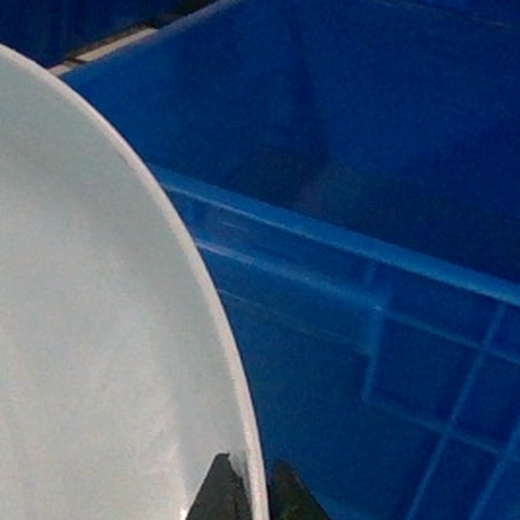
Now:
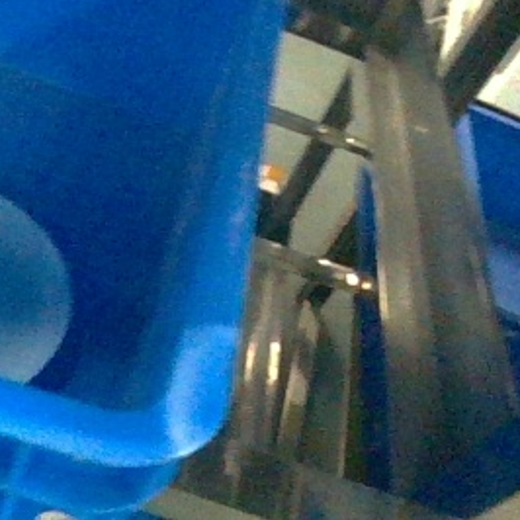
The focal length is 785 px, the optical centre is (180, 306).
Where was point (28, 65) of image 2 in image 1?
[419, 182]
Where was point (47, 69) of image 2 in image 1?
[435, 184]
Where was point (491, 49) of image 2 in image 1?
out of view
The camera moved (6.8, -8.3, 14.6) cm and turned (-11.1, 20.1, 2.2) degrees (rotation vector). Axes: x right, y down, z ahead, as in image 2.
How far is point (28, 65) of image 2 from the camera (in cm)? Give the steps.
Same point in image 1: (419, 182)
Lens distortion: small
Without the rotation = (419, 182) rotated by (11.1, -20.1, -2.2) degrees = (133, 23)
Shift in x = 133 - 28 = 105 px
Pixels from centre = 133 - 180 = -47 px
Depth = (focal length * move right - pixels from centre * move ahead) / shift = (785 * 6.8 - (-47) * 14.6) / 105 = (5338 - (-686.2)) / 105 = 6024.2 / 105 = 57.4 cm
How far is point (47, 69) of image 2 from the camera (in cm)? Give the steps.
Same point in image 1: (435, 184)
Lens distortion: small
Without the rotation = (435, 184) rotated by (11.1, -20.1, -2.2) degrees = (148, 26)
Shift in x = 148 - 47 = 101 px
Pixels from centre = 148 - 180 = -32 px
Depth = (focal length * move right - pixels from centre * move ahead) / shift = (785 * 6.8 - (-32) * 14.6) / 101 = (5338 - (-467.2)) / 101 = 5805.2 / 101 = 57.5 cm
